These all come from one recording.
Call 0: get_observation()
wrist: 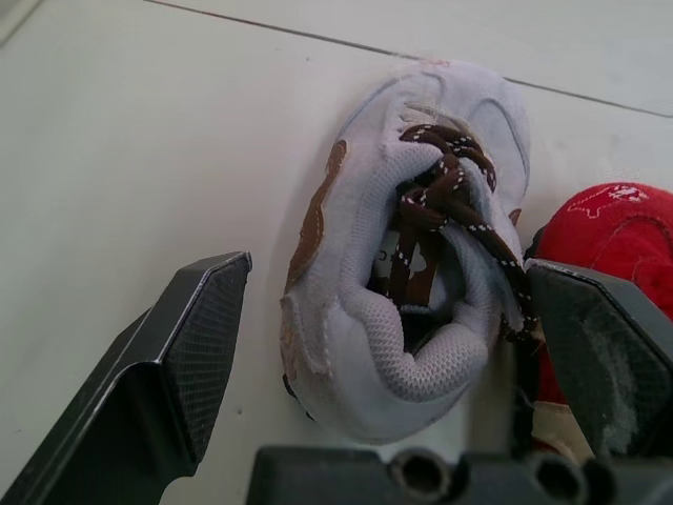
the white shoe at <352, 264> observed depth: 92 mm
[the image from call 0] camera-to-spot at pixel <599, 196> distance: 133 mm
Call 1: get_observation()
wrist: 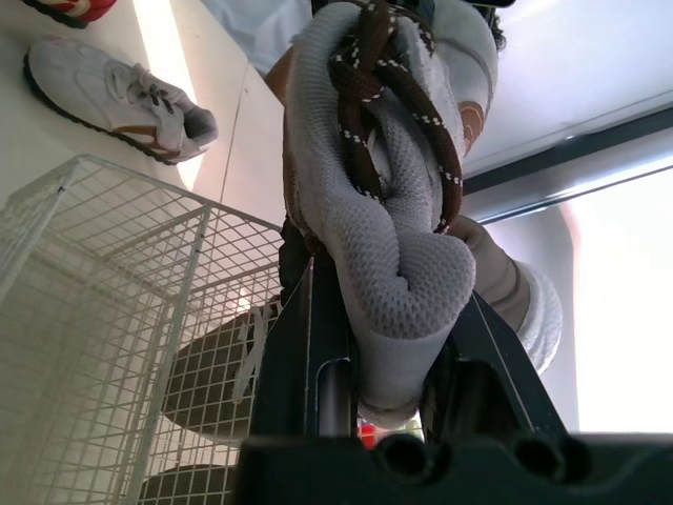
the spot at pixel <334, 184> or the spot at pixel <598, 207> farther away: the spot at pixel <598, 207>
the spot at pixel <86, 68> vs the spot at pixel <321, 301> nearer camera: the spot at pixel <321, 301>
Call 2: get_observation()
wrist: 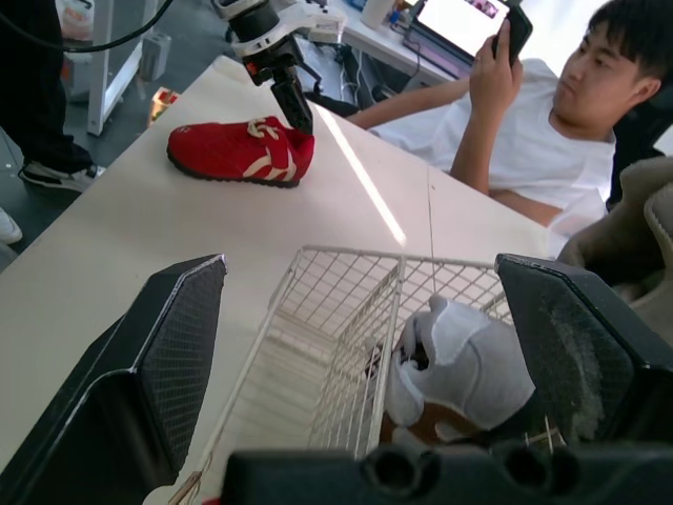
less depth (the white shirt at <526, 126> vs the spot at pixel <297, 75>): the spot at pixel <297, 75>
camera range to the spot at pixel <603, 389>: 64 mm
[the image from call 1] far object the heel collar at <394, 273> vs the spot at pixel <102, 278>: the spot at pixel <102, 278>
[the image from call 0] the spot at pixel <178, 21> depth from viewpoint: 200 mm
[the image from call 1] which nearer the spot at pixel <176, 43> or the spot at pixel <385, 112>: the spot at pixel <385, 112>
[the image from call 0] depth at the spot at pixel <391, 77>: 135 mm
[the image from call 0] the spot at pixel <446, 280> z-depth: 101 mm
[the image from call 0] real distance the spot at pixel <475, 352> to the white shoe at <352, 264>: 34 mm
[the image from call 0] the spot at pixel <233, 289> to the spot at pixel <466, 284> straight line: 56 mm
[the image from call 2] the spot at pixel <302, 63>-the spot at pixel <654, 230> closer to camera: the spot at pixel <654, 230>
